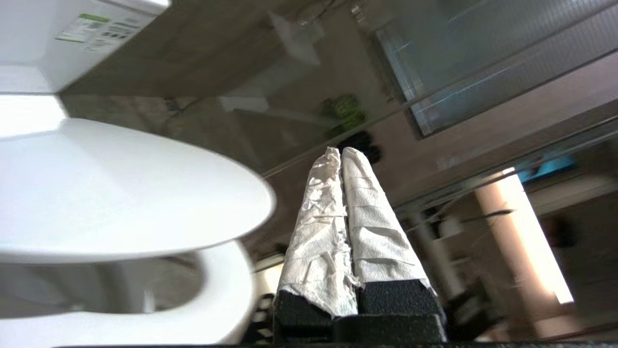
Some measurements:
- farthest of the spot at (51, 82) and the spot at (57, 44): The spot at (51, 82)
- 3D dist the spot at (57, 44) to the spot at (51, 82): 11.4 centimetres
